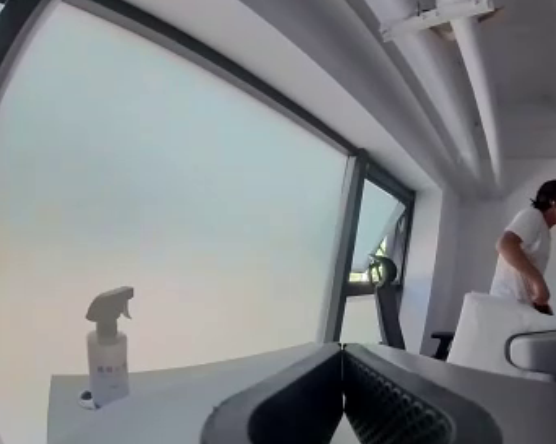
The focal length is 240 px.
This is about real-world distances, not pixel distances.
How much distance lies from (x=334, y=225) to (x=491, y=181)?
1.632 m

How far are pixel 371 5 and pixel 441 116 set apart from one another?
75.3 cm

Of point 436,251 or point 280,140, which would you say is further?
point 436,251

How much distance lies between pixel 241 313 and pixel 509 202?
8.748 ft

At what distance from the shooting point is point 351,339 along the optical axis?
4.793 ft

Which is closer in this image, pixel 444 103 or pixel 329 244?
pixel 444 103

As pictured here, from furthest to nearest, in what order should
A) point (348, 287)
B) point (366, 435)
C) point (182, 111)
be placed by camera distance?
point (348, 287)
point (182, 111)
point (366, 435)

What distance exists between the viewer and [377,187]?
1.674 m

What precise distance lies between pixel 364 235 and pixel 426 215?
56.5 centimetres

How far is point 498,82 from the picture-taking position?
1645 mm

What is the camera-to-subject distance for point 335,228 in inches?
54.38

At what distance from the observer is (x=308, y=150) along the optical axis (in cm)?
123.5

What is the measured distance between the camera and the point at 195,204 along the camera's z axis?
91.6cm

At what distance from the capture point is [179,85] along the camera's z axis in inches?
32.98

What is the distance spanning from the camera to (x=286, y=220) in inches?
46.31

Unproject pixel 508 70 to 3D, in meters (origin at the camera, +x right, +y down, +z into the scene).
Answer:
(2.099, -1.528, 1.461)

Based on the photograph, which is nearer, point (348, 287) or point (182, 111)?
point (182, 111)

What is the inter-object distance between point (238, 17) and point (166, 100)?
1.203ft

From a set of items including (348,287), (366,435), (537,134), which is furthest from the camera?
(537,134)

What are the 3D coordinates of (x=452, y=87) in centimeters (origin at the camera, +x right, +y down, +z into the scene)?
(77.5, -65.1, 86.2)

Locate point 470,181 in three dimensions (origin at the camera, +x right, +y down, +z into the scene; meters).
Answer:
(1.712, -0.388, 1.751)

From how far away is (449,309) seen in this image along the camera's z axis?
2.107 metres

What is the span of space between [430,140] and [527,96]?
71.76 inches
